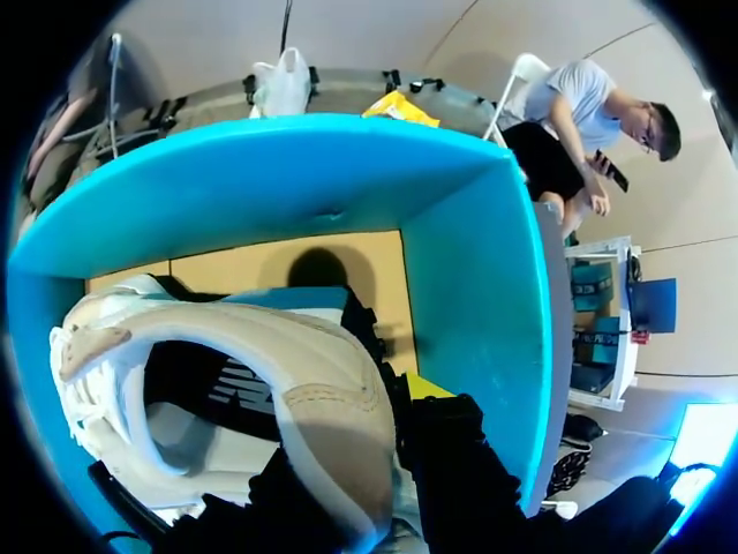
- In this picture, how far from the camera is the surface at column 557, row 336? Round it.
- 12 inches
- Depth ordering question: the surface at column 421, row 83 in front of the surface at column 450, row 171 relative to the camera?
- no
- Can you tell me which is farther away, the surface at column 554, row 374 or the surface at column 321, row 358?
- the surface at column 554, row 374
